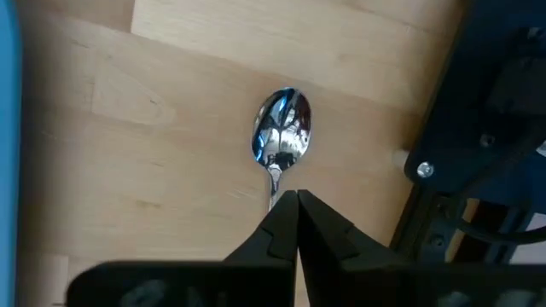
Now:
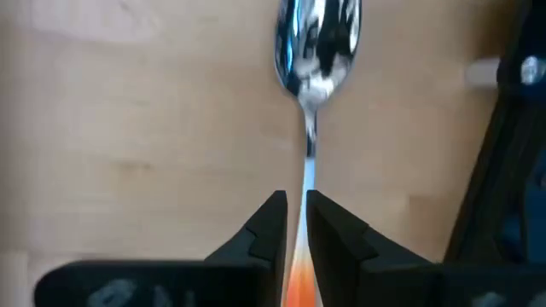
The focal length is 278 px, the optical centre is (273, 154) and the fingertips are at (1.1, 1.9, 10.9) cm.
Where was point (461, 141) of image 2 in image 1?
[386, 203]
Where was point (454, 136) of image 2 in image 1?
[381, 198]
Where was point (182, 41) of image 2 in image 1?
[190, 126]
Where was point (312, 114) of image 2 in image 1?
[277, 176]
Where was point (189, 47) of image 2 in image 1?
[194, 130]
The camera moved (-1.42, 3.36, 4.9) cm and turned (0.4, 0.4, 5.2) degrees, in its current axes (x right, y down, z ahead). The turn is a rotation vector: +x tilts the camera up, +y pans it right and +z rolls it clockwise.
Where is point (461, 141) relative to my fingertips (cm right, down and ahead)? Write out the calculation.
In image 1: (386, 203)
Lens distortion: small
With the camera's turn undone = (386, 203) rotated by (-0.4, -0.4, -5.2) degrees = (388, 195)
Parallax in x = 388 - 461 = -73 px
Pixels from centre = 388 - 273 = 115 px
Depth = (focal length × move right - pixels from centre × move ahead) / parallax = (278 × (-1.42) - 115 × 4.9) / (-73) = (-394.76 - 563.5) / (-73) = -958.26 / (-73) = 13.1 cm
Right of the camera = (x - centre x) × depth / focal length = (461 - 273) × 13.1 / 278 = 8.9 cm
Down from the camera = (y - centre y) × depth / focal length = (141 - 154) × 13.1 / 278 = -0.6 cm
Offset = (right, down, depth) - fingertips = (8.9, -0.6, 13.1) - (1.1, 1.9, 10.9) = (7.8, -2.5, 2.2) cm
Between the fingers? no
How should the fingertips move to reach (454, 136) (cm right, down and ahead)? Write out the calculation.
In image 1: (381, 198)
Lens distortion: small
With the camera's turn undone = (381, 198) rotated by (-0.4, -0.4, -5.2) degrees = (383, 190)
Parallax in x = 383 - 454 = -71 px
Pixels from centre = 383 - 273 = 110 px
Depth = (focal length × move right - pixels from centre × move ahead) / parallax = (278 × (-1.42) - 110 × 4.9) / (-71) = (-394.76 - 539) / (-71) = -933.76 / (-71) = 13.2 cm
Right of the camera = (x - centre x) × depth / focal length = (454 - 273) × 13.2 / 278 = 8.6 cm
Down from the camera = (y - centre y) × depth / focal length = (136 - 154) × 13.2 / 278 = -0.9 cm
Offset = (right, down, depth) - fingertips = (8.6, -0.9, 13.2) - (1.1, 1.9, 10.9) = (7.5, -2.8, 2.3) cm
Between the fingers? no
